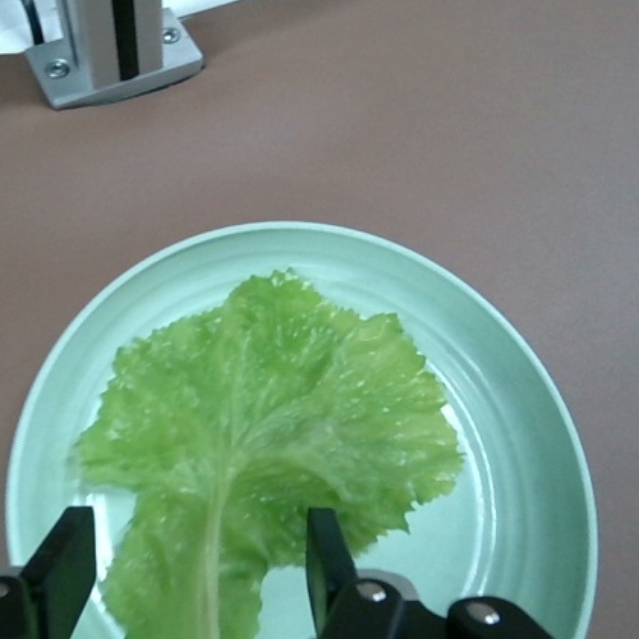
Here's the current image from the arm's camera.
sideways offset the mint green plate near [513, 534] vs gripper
Estimate: 10.9 cm to the right.
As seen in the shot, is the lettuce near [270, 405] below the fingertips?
No.
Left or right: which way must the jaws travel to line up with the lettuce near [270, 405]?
Right!
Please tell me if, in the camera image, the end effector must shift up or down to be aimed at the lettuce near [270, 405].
Needs to go up.
